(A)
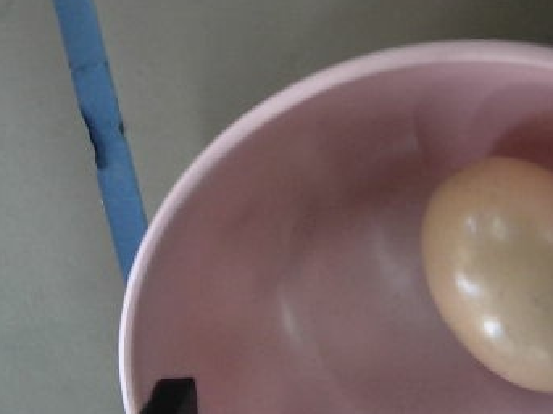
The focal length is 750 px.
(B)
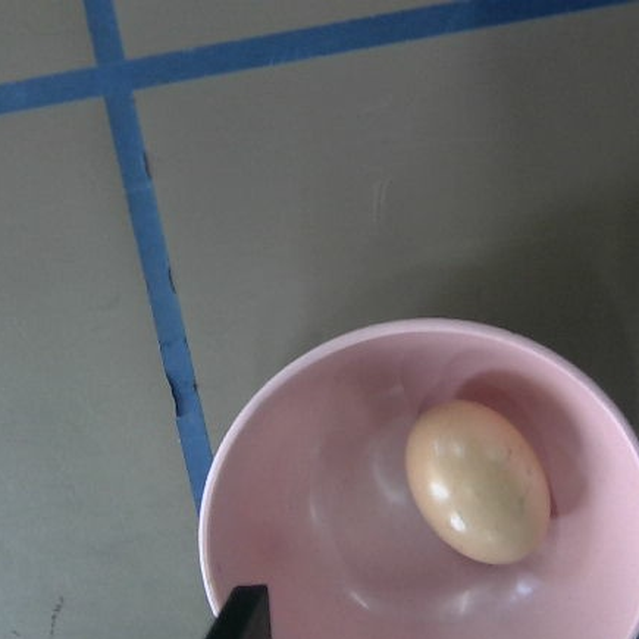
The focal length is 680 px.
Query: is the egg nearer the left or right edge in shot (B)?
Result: right
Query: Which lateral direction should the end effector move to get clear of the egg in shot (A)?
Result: left
